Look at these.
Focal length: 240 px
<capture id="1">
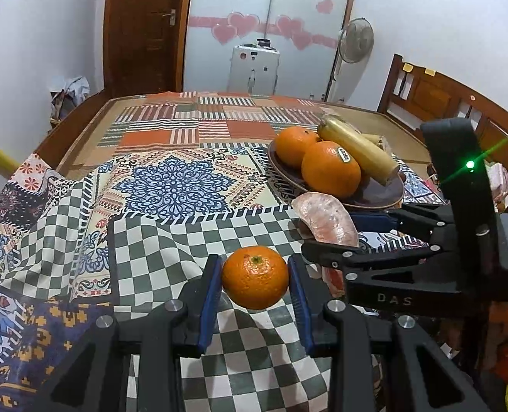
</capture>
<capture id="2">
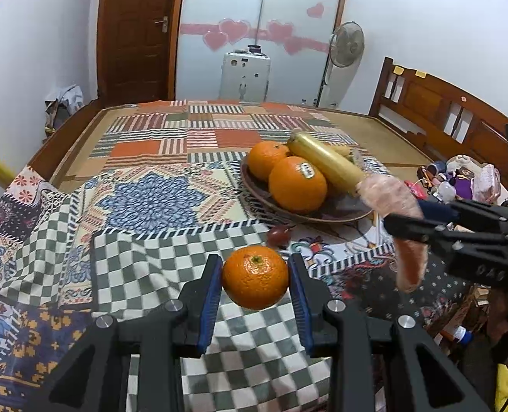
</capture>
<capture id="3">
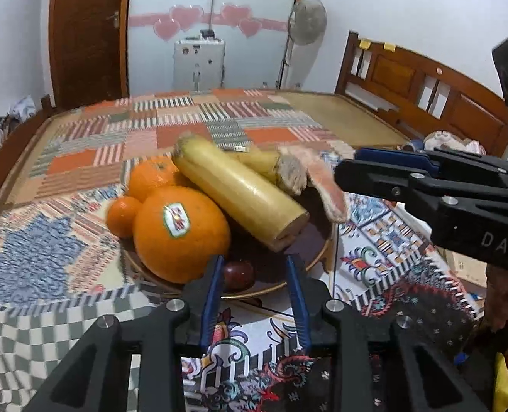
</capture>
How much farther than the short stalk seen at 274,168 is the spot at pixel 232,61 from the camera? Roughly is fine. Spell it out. one hundred sixty-six centimetres
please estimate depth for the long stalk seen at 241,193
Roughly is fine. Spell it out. fifteen centimetres
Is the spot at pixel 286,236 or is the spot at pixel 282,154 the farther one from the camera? the spot at pixel 282,154
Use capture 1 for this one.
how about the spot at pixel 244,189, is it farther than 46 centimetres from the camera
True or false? false
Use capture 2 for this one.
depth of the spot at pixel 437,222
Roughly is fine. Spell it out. thirteen centimetres
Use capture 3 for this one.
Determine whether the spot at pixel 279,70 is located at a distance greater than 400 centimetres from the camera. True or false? false
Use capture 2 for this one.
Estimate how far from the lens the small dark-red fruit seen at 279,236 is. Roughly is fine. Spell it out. twenty-four centimetres
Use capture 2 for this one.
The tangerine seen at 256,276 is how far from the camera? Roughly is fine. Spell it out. eleven centimetres
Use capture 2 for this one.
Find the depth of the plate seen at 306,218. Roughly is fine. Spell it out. twenty-five centimetres
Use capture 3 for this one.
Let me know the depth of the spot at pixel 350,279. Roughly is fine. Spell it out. nineteen centimetres
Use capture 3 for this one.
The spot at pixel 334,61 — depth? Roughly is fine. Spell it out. one hundred fifty-one centimetres
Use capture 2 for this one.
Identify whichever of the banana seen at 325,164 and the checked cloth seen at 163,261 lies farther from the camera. the banana
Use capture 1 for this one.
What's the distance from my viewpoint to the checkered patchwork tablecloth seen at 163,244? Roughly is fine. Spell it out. eighteen centimetres
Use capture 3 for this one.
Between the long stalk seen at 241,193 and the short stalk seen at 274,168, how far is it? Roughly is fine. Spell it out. four centimetres
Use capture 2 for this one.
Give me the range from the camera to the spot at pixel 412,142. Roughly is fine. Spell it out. one hundred thirty centimetres
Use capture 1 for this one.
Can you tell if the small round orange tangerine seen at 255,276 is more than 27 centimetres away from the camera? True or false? false
